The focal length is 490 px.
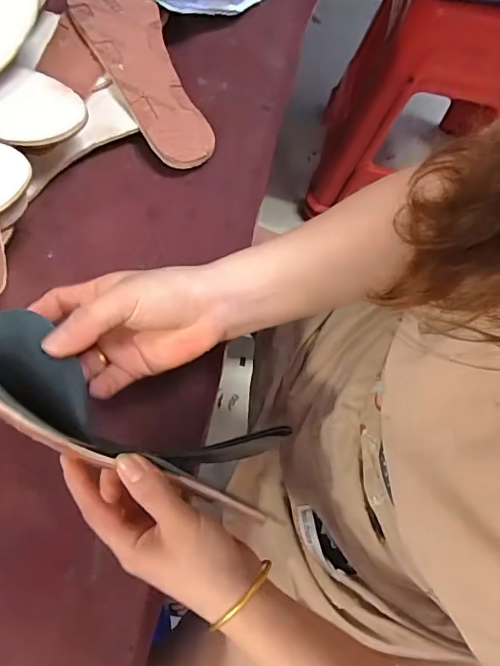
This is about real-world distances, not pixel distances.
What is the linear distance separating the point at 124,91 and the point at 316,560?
18.36 inches

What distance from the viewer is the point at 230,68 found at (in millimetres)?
528

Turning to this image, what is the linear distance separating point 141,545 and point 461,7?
0.869 m

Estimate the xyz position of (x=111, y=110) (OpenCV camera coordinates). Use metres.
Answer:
(-0.134, -0.205, 0.470)

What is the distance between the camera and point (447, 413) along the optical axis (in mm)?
241

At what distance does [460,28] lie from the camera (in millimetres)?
818

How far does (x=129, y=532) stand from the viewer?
11.59 inches

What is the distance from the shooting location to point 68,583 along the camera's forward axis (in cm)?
34.4

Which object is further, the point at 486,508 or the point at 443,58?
the point at 443,58

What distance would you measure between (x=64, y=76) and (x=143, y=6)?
0.346 feet

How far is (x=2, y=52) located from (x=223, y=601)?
456mm

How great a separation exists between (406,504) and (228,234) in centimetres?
31.4

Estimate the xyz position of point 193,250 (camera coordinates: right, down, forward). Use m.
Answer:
(-0.058, -0.076, 0.477)

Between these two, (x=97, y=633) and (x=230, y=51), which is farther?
(x=230, y=51)

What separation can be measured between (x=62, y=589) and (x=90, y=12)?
1.681 feet

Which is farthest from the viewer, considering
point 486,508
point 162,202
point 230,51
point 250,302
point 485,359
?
point 230,51

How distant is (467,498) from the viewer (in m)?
0.217

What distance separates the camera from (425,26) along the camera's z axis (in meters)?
0.843

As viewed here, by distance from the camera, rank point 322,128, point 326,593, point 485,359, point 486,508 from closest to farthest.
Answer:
point 486,508
point 485,359
point 326,593
point 322,128

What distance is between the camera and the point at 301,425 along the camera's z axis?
470 mm

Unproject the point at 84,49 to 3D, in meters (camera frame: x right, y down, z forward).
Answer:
(-0.159, -0.261, 0.472)

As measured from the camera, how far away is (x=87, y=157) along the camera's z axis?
0.460 meters

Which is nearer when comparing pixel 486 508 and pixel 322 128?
pixel 486 508
